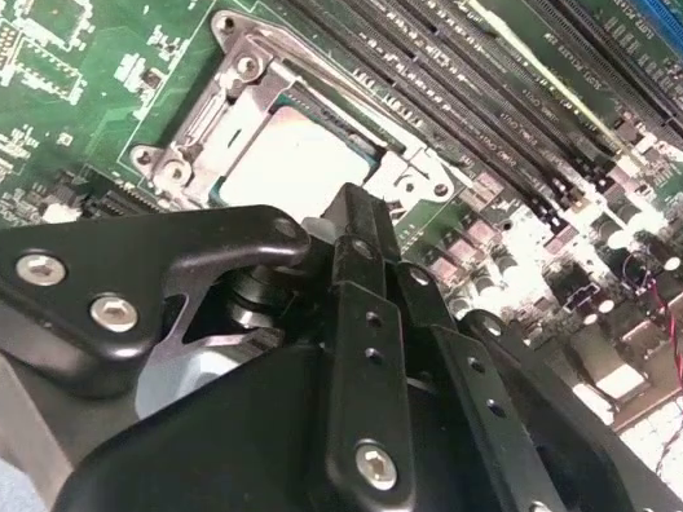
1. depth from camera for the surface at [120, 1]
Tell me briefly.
The depth is 15.8 centimetres.
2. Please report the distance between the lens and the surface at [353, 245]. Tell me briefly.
Looks like 12.5 centimetres.
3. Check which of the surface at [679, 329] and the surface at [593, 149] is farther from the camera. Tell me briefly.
The surface at [679, 329] is the more distant one.
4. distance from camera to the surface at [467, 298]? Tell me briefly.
Maybe 22.2 centimetres.
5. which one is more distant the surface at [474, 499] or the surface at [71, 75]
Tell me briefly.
The surface at [71, 75] is the more distant one.
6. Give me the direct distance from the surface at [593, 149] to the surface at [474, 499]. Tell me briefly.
About 15.2 centimetres apart.
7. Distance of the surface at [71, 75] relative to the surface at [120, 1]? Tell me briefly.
Around 3.2 centimetres, point to point.
